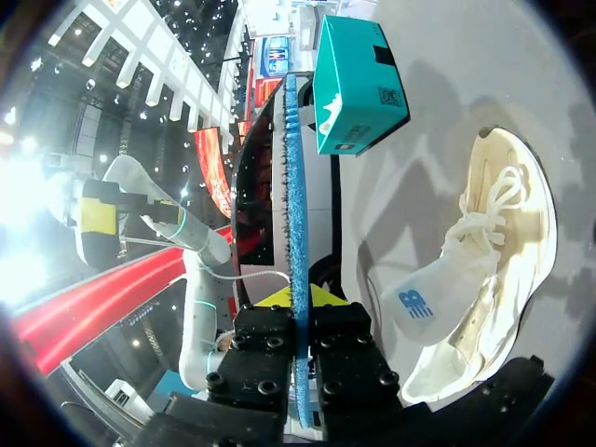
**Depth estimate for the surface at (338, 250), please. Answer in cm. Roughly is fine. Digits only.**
263

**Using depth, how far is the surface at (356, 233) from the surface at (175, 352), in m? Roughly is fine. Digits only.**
7.57

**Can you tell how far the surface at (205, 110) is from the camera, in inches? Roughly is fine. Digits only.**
245

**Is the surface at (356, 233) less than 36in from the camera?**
Yes

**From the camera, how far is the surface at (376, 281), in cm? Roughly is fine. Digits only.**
53

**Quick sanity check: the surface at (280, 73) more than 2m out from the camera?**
Yes

